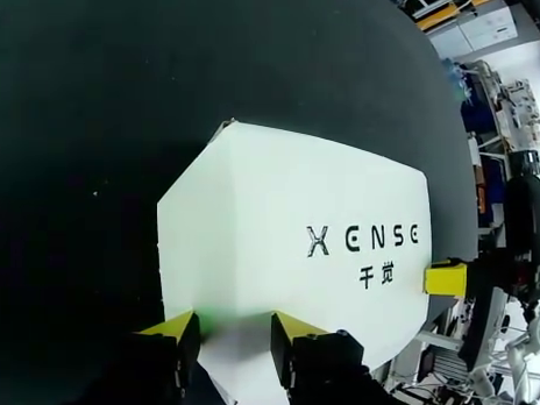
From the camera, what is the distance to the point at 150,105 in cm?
12.6

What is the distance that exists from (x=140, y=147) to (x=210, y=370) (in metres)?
0.125

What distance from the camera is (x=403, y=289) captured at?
0.493 ft

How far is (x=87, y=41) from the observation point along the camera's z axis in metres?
0.106

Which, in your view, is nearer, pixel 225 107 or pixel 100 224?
pixel 100 224

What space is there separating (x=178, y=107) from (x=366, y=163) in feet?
0.388

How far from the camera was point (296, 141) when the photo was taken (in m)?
0.118

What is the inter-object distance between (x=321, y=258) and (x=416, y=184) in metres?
0.120

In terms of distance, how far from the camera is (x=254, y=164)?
0.341 ft

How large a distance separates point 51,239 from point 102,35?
0.461 ft

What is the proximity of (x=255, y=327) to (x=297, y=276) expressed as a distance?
0.030 metres

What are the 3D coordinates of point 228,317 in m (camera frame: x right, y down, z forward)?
(-0.016, 0.048, 0.093)

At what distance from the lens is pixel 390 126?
0.246m

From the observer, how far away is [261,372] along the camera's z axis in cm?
9.5

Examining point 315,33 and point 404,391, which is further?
point 404,391

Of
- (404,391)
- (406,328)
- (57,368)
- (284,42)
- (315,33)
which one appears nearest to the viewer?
(57,368)

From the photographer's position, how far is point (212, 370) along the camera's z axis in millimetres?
96

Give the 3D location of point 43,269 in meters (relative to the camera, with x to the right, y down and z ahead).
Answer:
(-0.119, 0.033, 0.086)

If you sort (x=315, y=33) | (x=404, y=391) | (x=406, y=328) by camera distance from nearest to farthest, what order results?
(x=406, y=328)
(x=315, y=33)
(x=404, y=391)

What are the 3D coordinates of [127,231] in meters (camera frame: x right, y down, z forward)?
(-0.075, 0.014, 0.113)

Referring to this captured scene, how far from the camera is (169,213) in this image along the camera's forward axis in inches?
4.52

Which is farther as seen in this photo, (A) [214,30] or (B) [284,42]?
(B) [284,42]

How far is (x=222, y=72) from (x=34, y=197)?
0.143m
